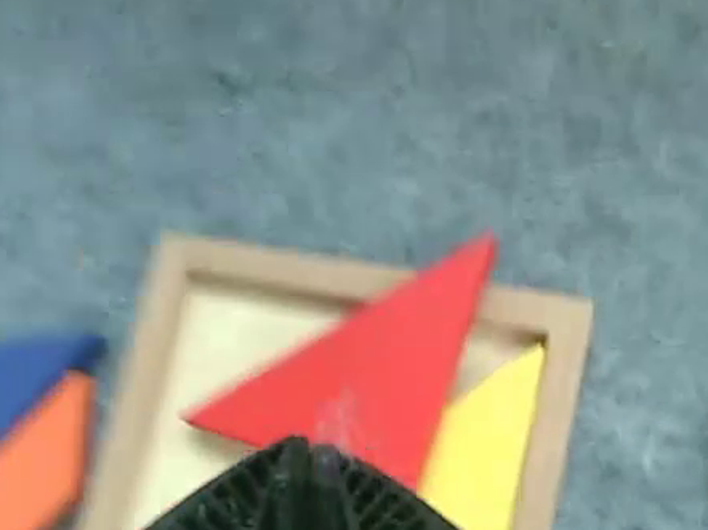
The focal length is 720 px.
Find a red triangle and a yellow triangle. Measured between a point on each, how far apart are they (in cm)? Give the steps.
Red triangle: pixel (366, 386), depth ≈ 17.8 cm
Yellow triangle: pixel (473, 469), depth ≈ 17.8 cm
Offset across the image ≈ 3.3 cm
Depth offset = 17.8 - 17.8 = 0.0 cm
Straight-line distance = √(offset across the image² + depth offset²) = √(3.3² + 0.0²) = 3.3 cm
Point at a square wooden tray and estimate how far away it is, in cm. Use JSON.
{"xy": [223, 306], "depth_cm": 20.5}
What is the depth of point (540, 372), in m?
0.180
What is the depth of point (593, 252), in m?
0.191
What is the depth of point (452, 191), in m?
0.202
